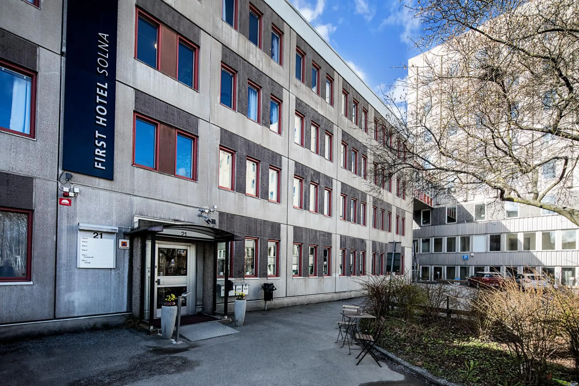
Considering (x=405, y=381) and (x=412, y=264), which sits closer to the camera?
(x=405, y=381)

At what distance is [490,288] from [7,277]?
1217 centimetres

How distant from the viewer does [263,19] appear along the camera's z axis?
16.5 m

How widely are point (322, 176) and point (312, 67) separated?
5848mm

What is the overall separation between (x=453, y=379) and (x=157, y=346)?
6.24m

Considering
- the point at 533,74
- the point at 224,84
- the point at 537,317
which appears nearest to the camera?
the point at 537,317

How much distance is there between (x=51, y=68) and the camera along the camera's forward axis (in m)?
9.09

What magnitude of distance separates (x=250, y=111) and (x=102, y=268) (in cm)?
875

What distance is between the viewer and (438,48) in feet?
35.6

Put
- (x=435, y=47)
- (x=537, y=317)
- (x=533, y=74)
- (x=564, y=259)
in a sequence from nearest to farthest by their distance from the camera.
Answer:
(x=537, y=317), (x=533, y=74), (x=435, y=47), (x=564, y=259)

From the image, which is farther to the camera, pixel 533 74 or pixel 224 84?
pixel 224 84

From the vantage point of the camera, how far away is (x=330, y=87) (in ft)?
73.2

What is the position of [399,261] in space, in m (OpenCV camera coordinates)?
(4.41, 2.76, 15.13)

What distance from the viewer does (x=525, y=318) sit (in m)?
7.12

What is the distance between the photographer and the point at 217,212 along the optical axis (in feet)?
44.6

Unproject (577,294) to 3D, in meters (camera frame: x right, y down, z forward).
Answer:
(5.83, 2.06, 7.61)

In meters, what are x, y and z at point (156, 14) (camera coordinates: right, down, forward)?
(-4.14, -5.54, 11.67)

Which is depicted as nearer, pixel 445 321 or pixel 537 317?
pixel 537 317

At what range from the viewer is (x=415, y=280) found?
1330 centimetres

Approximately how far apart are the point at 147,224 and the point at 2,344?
418 cm

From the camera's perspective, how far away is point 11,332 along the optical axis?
7.99 metres

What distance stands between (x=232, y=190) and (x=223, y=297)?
3953 millimetres

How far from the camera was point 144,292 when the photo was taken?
1030cm
